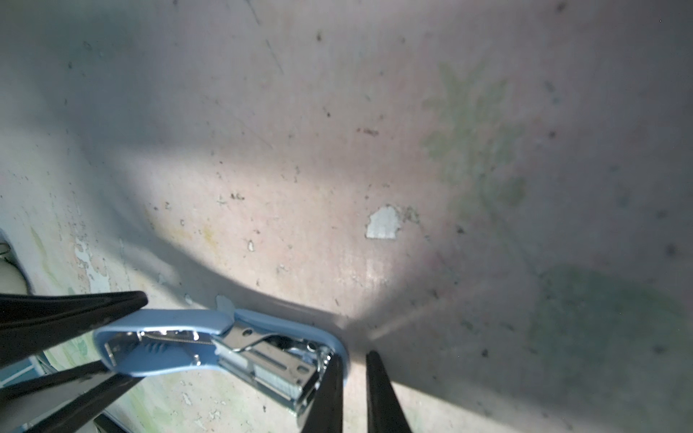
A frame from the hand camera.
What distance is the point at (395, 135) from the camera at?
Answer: 6.6 centimeters
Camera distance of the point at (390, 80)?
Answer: 6.2 centimeters
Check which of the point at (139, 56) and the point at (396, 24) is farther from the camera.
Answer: the point at (139, 56)
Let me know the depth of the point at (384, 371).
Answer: 8.3 centimeters
